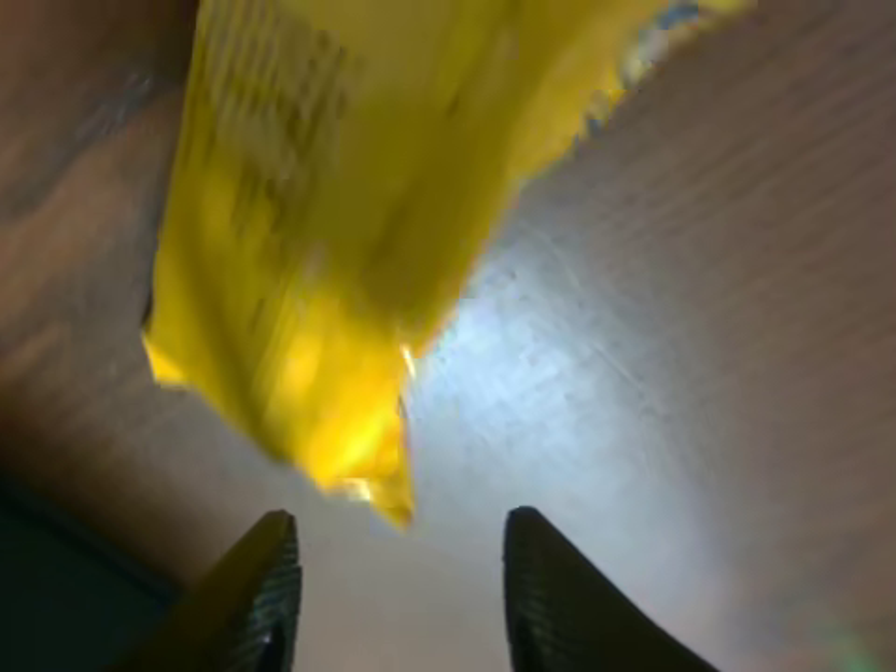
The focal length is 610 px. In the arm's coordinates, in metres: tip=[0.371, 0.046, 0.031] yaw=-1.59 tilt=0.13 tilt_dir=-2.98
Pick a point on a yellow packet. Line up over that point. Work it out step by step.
Yellow packet: at (381, 111)
Where the gripper would land: (391, 497)
Offset right in the image ≈ -0.001 m
Offset up in the image ≈ 0.065 m
Image right, in the arm's axes = (cos(yaw), sin(yaw)) = (cos(-1.59), sin(-1.59)) = (-0.019, -1.000)
Image up, in the arm's axes = (-sin(yaw), cos(yaw)) = (1.000, -0.019)
Move = offset right · image right + offset up · image up = -0.001 · (-0.019, -1.000) + 0.065 · (1.000, -0.019) = (0.065, 0.000) m
Goal = tip + move = (0.371, 0.046) + (0.065, 0.000) = (0.436, 0.046) m
Distance to move = √(0.065² + 0.000²) = 0.065 m
Lined up already (within 0.02 m)? 0.065 ≥ 0.02, so no
